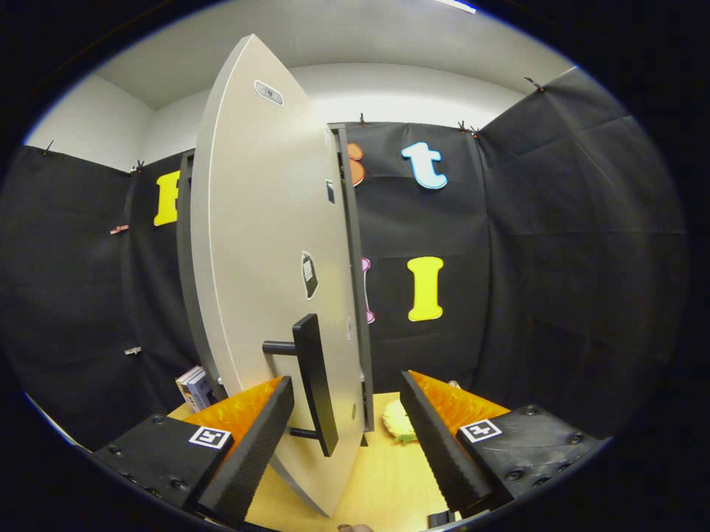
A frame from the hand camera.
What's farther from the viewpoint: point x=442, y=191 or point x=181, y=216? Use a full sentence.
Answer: Seen from the camera, of point x=442, y=191 and point x=181, y=216 the further one is point x=442, y=191.
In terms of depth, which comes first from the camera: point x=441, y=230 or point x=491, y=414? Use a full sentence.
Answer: From the camera's viewpoint, the closer of point x=441, y=230 and point x=491, y=414 is point x=491, y=414.
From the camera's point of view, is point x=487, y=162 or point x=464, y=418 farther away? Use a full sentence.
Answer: Of point x=464, y=418 and point x=487, y=162, the one farther from the camera is point x=487, y=162.
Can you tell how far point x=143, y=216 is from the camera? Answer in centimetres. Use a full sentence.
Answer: In this image, the depth of point x=143, y=216 is roughly 85.9 centimeters.
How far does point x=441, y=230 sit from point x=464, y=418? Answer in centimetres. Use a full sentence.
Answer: The distance separating point x=464, y=418 and point x=441, y=230 is roughly 104.5 centimeters.
